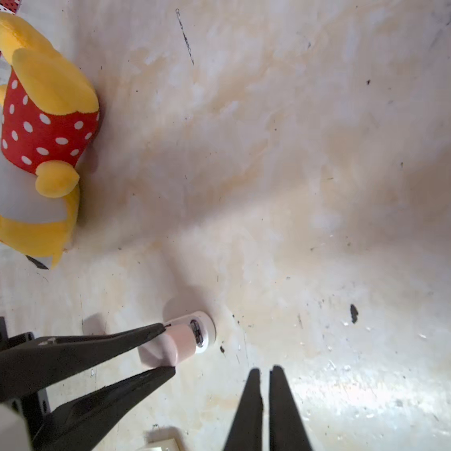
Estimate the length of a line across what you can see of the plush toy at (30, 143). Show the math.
True size ≈ 17.5 cm
Edge pixels: (11, 246), (49, 43)
Size in pixels = √((49 − 11)² + (246 − 43)²) = 207 px
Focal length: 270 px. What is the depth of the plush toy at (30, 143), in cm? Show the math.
Distance = focal length × true size / size in pixels = 270 × 17.5 / 207 = 22.8 cm
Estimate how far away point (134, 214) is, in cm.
24.6
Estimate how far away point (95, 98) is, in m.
0.243
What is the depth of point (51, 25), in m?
0.305
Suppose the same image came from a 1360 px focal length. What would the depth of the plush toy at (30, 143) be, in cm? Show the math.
Distance = focal length × true size / size in pixels = 1360 × 17.5 / 207 = 115.0 cm
